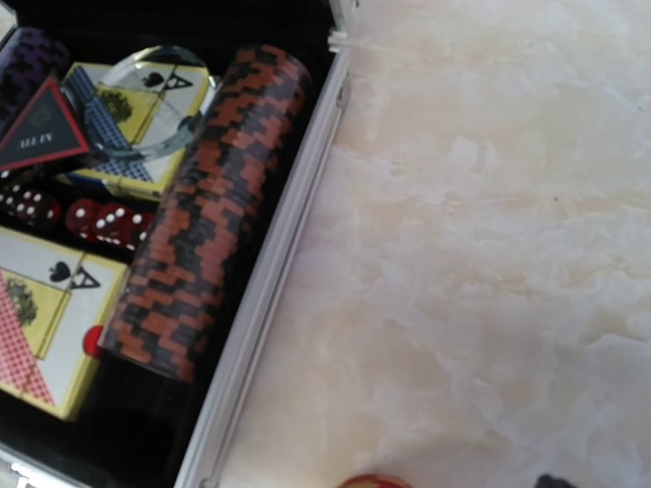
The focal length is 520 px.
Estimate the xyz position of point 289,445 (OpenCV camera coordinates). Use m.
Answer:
(-0.012, 0.076, 0.187)

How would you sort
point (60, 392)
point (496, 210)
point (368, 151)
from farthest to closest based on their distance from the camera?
point (368, 151)
point (496, 210)
point (60, 392)

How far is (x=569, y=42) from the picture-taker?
0.250 metres

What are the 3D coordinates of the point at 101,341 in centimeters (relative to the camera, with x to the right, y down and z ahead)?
(-7.6, 3.4, 17.1)

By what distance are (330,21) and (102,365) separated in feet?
0.559

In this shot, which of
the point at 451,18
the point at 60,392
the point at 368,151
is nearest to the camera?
the point at 60,392

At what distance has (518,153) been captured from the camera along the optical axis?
22.6 centimetres

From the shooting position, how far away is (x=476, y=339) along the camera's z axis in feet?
0.640

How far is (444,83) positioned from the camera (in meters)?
0.247

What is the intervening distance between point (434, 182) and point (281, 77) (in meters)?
0.080

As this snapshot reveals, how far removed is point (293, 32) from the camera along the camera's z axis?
0.219m

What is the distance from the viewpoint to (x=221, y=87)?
20.7cm

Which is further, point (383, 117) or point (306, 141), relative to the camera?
point (383, 117)

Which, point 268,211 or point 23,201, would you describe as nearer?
point 268,211

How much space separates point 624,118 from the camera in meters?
0.227

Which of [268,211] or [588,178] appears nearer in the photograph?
[268,211]

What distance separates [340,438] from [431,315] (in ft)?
0.194

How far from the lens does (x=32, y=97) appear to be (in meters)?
0.238

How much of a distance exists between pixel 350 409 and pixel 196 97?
0.147m

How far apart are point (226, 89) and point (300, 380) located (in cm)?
12.0

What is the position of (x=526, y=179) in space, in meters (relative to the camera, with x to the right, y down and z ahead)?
(0.091, -0.029, 0.220)

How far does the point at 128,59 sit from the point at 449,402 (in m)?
0.211

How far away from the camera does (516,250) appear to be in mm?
208
